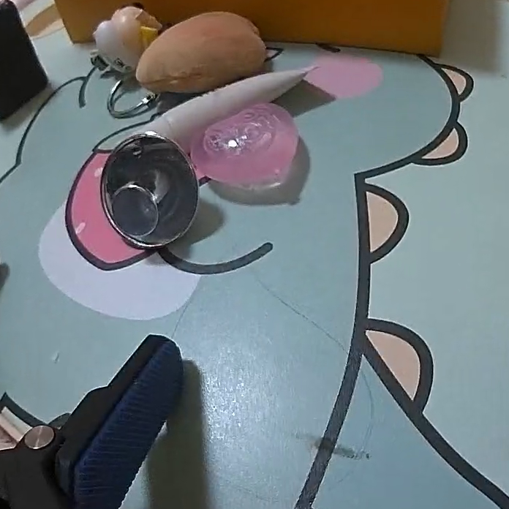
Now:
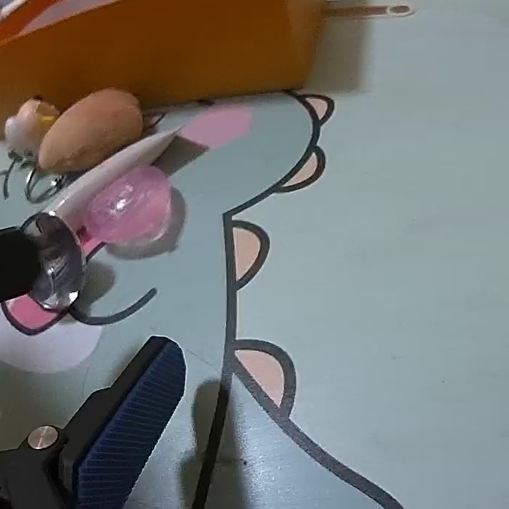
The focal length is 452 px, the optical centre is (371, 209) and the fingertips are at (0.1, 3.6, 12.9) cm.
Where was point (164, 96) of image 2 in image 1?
[283, 32]
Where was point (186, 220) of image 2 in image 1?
[310, 173]
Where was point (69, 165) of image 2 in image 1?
[174, 85]
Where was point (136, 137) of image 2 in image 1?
[255, 70]
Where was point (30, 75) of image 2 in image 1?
out of view
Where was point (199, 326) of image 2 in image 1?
[322, 295]
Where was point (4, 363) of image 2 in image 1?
[69, 298]
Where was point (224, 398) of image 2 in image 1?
[350, 381]
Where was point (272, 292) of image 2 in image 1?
[410, 272]
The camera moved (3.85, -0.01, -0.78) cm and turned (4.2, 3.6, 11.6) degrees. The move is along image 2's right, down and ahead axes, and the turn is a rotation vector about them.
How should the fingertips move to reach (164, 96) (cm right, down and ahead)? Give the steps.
Same point in image 1: (283, 32)
Lens distortion: too large to triangulate
Depth by eye ≈ 21.5 cm
Right of the camera ≈ -10.9 cm
Down from the camera ≈ -5.9 cm
Offset = (right, down, depth) − fingertips = (-10.9, -5.9, 21.5) − (0.1, 3.6, 12.9) = (-11.0, -9.5, 8.6) cm
Between the fingers? no
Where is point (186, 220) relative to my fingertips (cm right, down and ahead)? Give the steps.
Same point in image 1: (310, 173)
Lens distortion: too large to triangulate
Depth by eye ≈ 16.2 cm
Right of the camera ≈ -7.0 cm
Down from the camera ≈ 0.4 cm
Offset = (right, down, depth) − fingertips = (-7.0, 0.4, 16.2) − (0.1, 3.6, 12.9) = (-7.1, -3.2, 3.3) cm
Between the fingers? no
